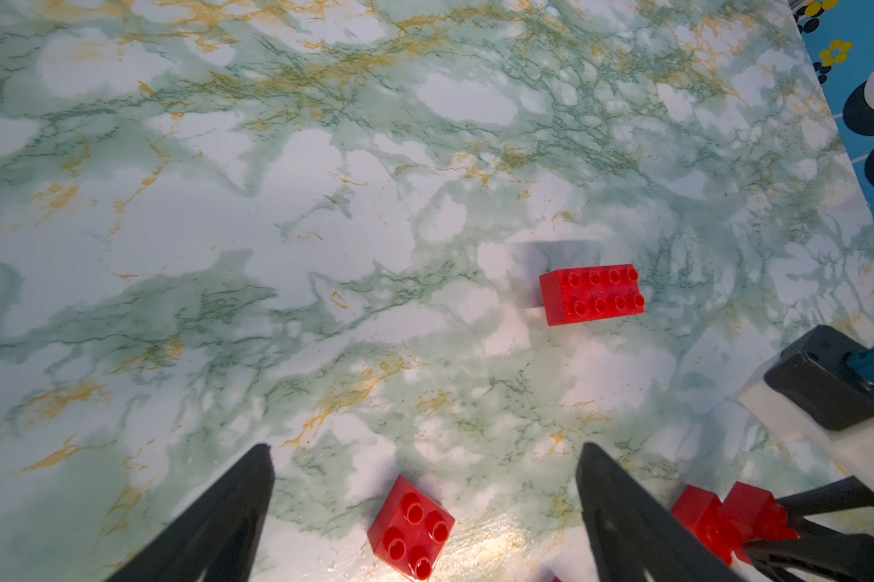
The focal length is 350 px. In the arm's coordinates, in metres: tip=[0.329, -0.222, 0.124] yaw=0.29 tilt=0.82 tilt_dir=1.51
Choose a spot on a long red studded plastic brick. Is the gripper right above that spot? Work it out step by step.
Long red studded plastic brick: at (591, 295)
Where the gripper would land: (351, 418)
Offset right in the image ≈ 0.140 m
Offset up in the image ≈ 0.065 m
Image right, in the arm's axes = (cos(yaw), sin(yaw)) = (cos(0.29), sin(0.29)) = (0.958, 0.286)
Image up, in the arm's axes = (-sin(yaw), cos(yaw)) = (-0.286, 0.958)
Move = offset right × image right + offset up × image up = 0.140 × (0.958, 0.286) + 0.065 × (-0.286, 0.958) = (0.116, 0.102) m
New position = tip + move = (0.329, -0.222) + (0.116, 0.102) = (0.445, -0.120) m
Length of the move = √(0.116² + 0.102²) = 0.154 m
Lined up (within 0.02 m)? 0.154 ≥ 0.02, so no
